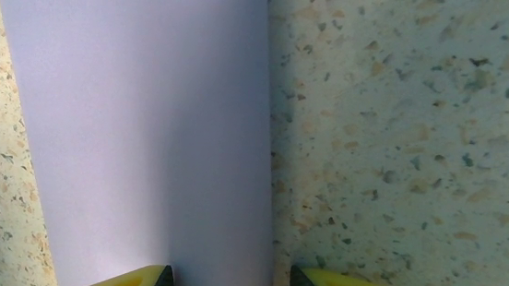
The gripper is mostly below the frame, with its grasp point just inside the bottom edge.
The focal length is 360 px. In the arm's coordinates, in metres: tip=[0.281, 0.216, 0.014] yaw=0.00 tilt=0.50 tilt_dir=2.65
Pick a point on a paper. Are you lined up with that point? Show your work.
Paper: at (138, 37)
Going straight down, the gripper lands at: (240, 273)
Gap right in the image: about -0.027 m
Gap up in the image: about 0.062 m
Image right, in the arm's axes = (cos(yaw), sin(yaw)) = (cos(0.00), sin(0.00)) = (1.000, 0.000)
Image up, in the arm's axes = (-sin(yaw), cos(yaw)) = (0.000, 1.000)
Move = gap right * image right + gap up * image up = -0.027 * (1.000, 0.000) + 0.062 * (0.000, 1.000) = (-0.027, 0.062) m
Goal = tip + move = (0.281, 0.216) + (-0.027, 0.062) = (0.254, 0.278) m
Length of the move = sqrt((-0.027)^2 + 0.062^2) = 0.068 m
Lined up (within 0.02 m)? 0.068 >= 0.02, so no
